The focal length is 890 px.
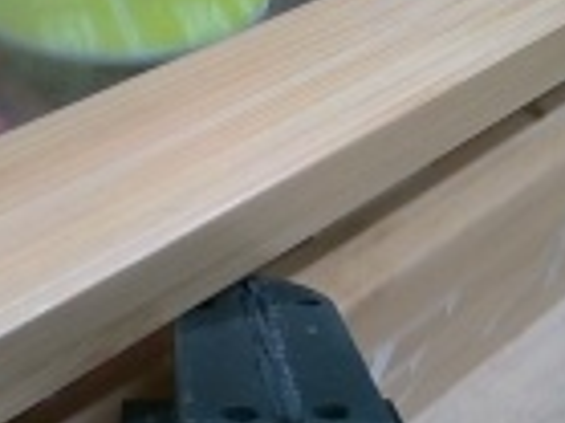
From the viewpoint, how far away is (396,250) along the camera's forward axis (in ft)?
0.41

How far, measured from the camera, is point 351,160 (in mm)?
98

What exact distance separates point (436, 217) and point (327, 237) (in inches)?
0.84

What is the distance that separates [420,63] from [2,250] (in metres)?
0.06

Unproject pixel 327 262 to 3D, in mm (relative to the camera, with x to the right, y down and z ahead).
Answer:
(5, 7, 117)

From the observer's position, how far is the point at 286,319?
93mm

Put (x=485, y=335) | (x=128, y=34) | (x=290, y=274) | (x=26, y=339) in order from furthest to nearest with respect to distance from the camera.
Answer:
(x=485, y=335)
(x=128, y=34)
(x=290, y=274)
(x=26, y=339)

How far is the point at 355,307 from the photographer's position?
0.11 meters

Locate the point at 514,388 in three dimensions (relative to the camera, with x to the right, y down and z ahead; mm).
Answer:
(54, 42, 214)

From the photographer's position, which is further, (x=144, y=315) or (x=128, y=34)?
(x=128, y=34)

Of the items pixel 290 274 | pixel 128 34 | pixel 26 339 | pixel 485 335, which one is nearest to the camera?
pixel 26 339

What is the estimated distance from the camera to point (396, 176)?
4.25 inches

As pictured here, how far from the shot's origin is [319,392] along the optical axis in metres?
0.08

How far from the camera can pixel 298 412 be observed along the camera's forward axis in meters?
0.08

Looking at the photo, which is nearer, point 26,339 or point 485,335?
point 26,339

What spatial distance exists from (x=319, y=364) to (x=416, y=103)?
33 millimetres

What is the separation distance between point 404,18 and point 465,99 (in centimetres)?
1.6

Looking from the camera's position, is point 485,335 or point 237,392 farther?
point 485,335

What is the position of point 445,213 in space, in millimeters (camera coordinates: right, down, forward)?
(24, 1, 137)

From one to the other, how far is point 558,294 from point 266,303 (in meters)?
0.15

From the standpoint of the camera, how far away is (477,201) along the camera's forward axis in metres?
0.14

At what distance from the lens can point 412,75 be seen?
106 mm
